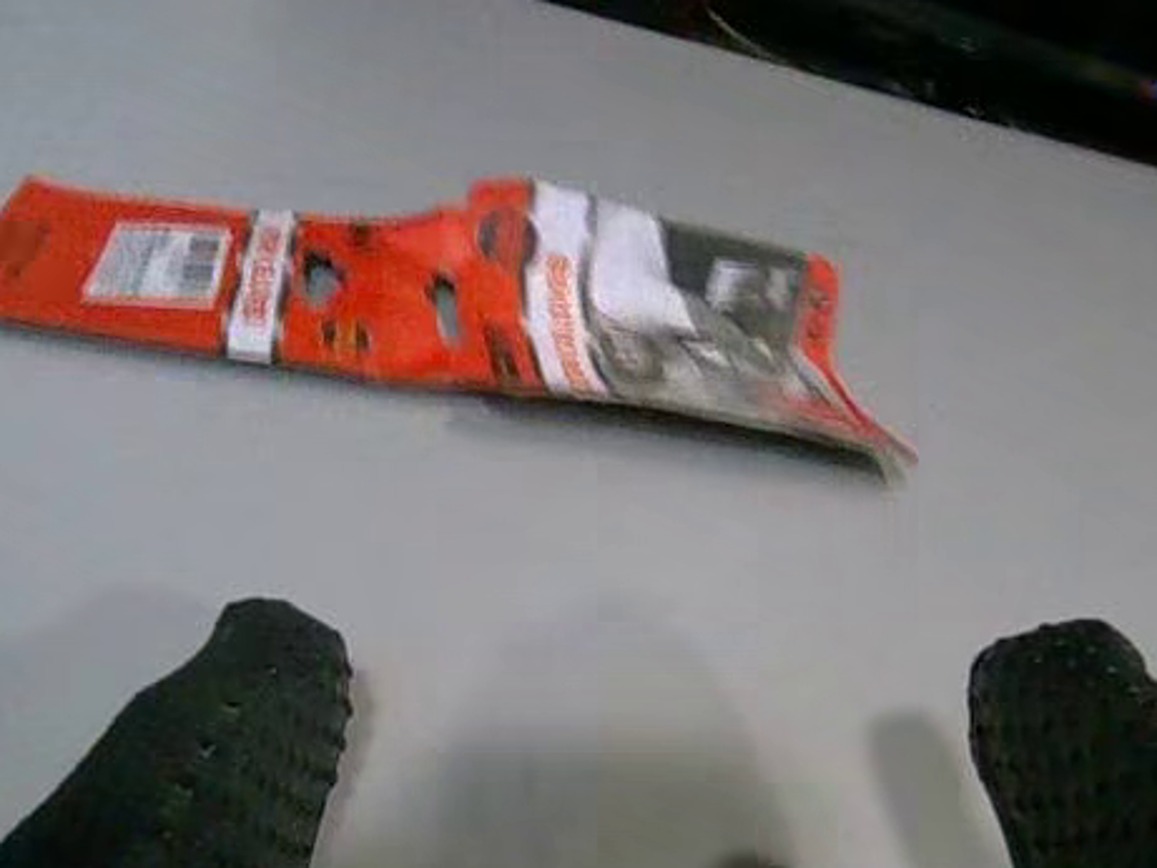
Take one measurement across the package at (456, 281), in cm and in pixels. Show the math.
True size: about 13.9 cm
Opposite edges: (3, 209), (831, 341)
Apparent size = sqrt((831 - 3)^2 + (341 - 209)^2) = 838 px
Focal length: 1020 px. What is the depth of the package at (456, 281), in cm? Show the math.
Depth = focal length * true size / apparent size = 1020 * 13.9 / 838 = 16.9 cm
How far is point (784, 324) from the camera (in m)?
0.18
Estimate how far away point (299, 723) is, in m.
0.09
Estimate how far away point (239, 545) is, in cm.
12.6
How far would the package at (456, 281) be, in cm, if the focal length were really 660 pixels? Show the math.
Depth = focal length * true size / apparent size = 660 * 13.9 / 838 = 10.9 cm
